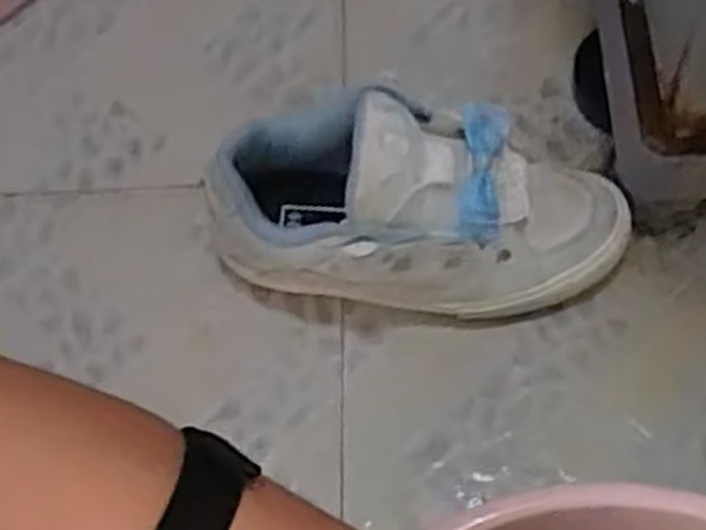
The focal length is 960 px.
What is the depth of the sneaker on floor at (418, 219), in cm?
57.1
